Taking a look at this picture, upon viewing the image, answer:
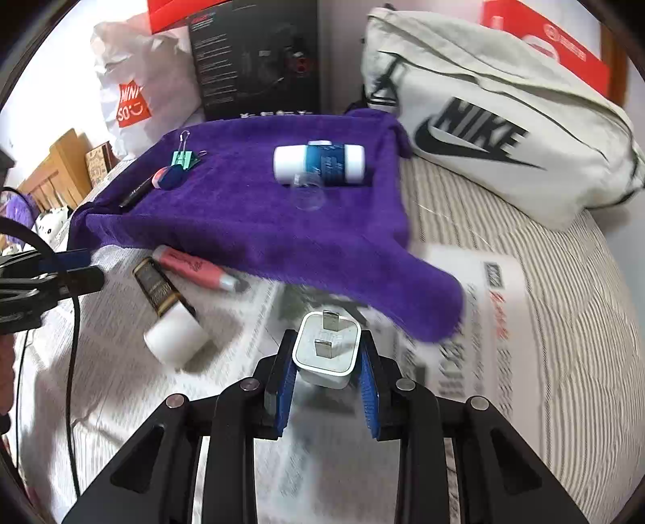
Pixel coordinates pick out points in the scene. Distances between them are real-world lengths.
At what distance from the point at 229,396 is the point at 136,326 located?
131 mm

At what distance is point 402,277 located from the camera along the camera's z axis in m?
0.122

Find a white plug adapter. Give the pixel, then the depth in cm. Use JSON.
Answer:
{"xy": [327, 350], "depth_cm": 9.4}

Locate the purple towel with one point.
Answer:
(258, 218)

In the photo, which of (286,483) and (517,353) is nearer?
(286,483)

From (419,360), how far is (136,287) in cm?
21.4

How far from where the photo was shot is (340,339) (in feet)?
0.331

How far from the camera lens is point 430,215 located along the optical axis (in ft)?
0.649

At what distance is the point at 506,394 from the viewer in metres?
0.105

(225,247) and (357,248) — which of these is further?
(225,247)

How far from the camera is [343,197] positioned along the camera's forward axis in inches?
7.99

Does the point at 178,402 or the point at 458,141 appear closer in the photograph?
the point at 178,402

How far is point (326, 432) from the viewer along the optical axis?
0.104m

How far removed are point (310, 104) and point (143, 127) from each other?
285mm

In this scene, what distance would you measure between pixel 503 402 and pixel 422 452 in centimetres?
10.1

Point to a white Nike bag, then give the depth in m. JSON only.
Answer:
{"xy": [500, 117], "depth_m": 0.153}

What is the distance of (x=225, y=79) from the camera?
10.76 inches

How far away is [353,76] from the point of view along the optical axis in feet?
1.073

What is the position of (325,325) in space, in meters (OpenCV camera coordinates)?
(-0.001, 0.022, 0.104)

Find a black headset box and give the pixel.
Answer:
(258,61)

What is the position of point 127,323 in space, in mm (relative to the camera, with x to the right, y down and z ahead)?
(-152, 37, 140)
